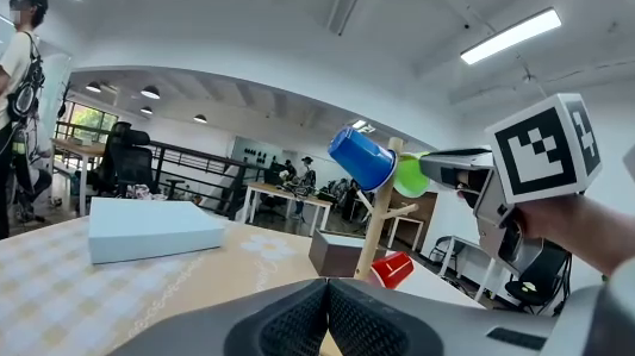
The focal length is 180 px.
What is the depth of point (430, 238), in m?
3.674
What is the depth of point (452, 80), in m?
2.733
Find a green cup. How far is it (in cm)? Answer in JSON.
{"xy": [410, 174], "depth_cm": 25.5}
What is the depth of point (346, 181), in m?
5.558
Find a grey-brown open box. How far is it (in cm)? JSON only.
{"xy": [331, 254], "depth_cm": 47.2}
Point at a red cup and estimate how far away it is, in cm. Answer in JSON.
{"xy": [391, 268], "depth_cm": 28.3}
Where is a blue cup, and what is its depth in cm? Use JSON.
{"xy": [362, 157], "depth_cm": 23.1}
